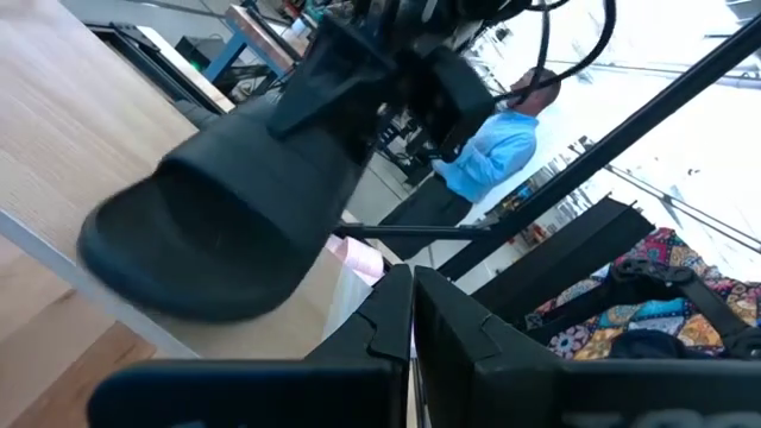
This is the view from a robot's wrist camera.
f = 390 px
Query: distance gripper fingertips→the black slide located at (202, 241)? Measure in meters. A rough figure will do.
Result: 0.14
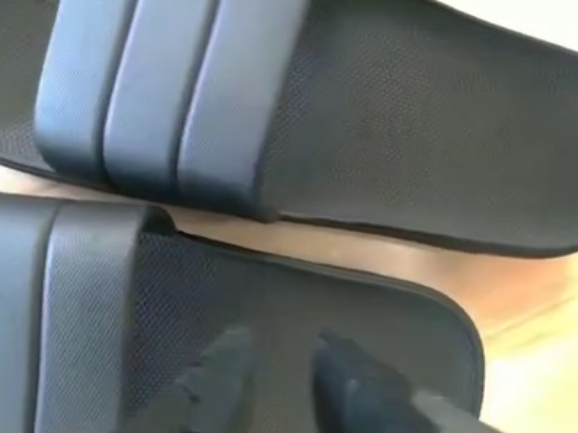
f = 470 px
Query: distance gripper fingertips→the strap located at (25, 260)? Measure in meters. A rough figure will do.
Result: 0.08
